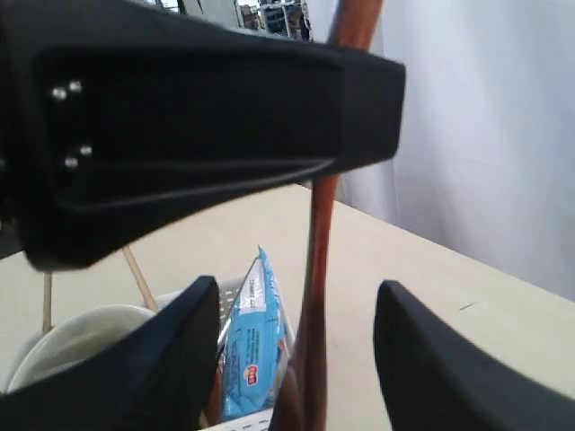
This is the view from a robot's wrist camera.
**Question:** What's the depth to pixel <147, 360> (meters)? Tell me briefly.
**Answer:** Along the camera's viewing axis, pixel <147, 360> is 0.074m out.

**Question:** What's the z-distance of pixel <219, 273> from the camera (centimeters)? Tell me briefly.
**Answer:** The range from the camera to pixel <219, 273> is 57.5cm.

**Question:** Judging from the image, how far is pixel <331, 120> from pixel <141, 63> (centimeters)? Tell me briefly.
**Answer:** Pixel <331, 120> and pixel <141, 63> sit about 3.7cm from each other.

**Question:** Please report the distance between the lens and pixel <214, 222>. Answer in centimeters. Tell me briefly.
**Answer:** Pixel <214, 222> lies at roughly 71.0cm from the camera.

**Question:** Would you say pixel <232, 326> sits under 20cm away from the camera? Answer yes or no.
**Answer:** no

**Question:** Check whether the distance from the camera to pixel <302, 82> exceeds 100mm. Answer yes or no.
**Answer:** no

